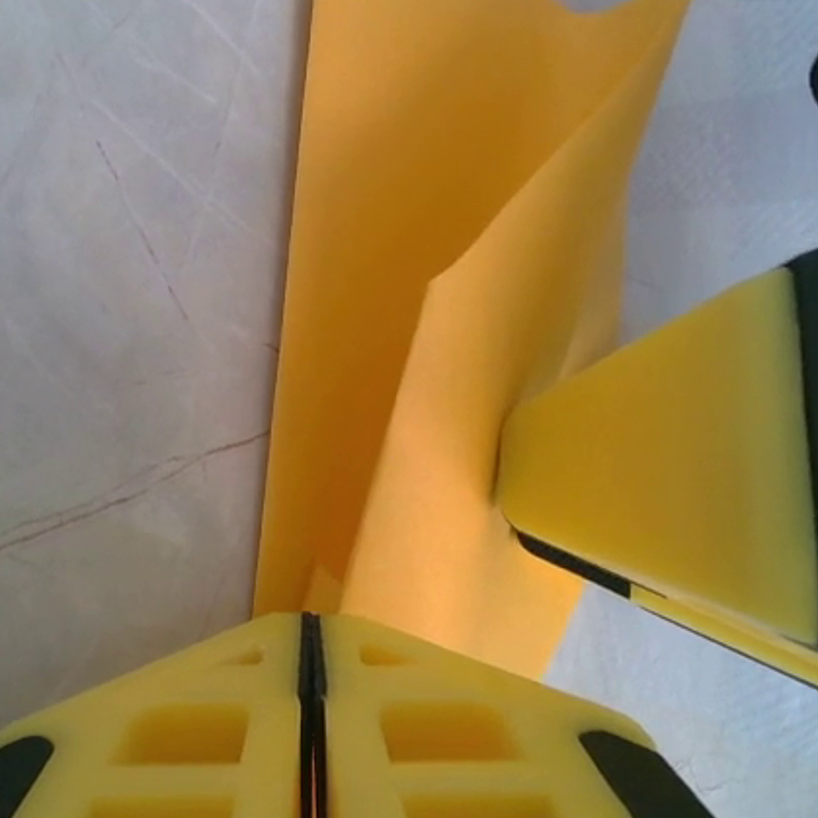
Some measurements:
right of the claw: the paper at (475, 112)? Yes or no?
Yes.
vertical offset, wrist-cam image, gripper line to the paper
Use inches.
up by 2.2
